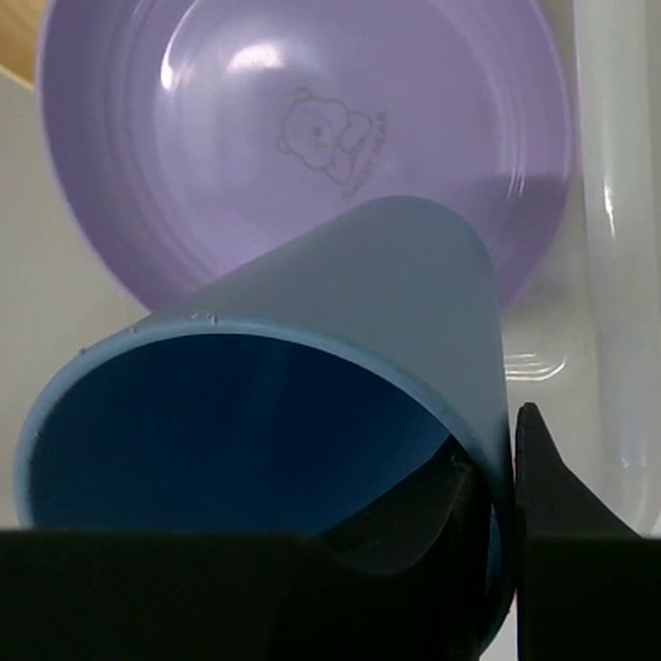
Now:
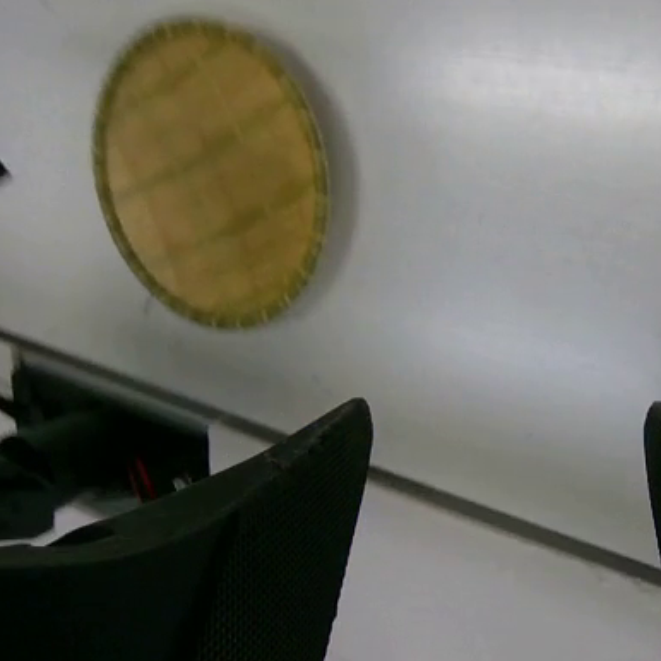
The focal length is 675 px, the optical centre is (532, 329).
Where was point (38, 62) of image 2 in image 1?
out of view
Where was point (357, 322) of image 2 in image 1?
out of view
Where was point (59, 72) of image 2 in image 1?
out of view
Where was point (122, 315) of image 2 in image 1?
out of view
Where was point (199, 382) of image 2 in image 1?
out of view
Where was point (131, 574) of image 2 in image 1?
on the gripper
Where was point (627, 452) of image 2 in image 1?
out of view
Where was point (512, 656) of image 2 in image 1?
out of view
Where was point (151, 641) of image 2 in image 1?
on the gripper
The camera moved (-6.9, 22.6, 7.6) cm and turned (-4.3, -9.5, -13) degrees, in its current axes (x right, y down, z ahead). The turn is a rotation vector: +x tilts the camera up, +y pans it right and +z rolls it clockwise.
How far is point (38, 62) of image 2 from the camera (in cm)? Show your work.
In image 1: out of view, so can't triangulate
Depth by eye ≈ 44.3 cm
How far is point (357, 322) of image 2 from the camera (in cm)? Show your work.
In image 1: out of view, so can't triangulate
Depth by eye ≈ 40.0 cm
